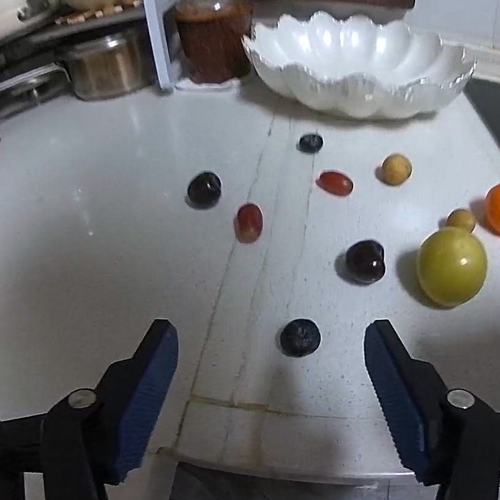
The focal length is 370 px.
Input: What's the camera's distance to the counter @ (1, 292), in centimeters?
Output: ~24.0 centimeters.
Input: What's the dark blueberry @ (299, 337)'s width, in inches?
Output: ~0.9 inches.
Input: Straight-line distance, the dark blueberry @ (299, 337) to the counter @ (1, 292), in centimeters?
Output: ~23.5 centimeters.
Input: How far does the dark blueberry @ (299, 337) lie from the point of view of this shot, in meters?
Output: ~0.199 meters.
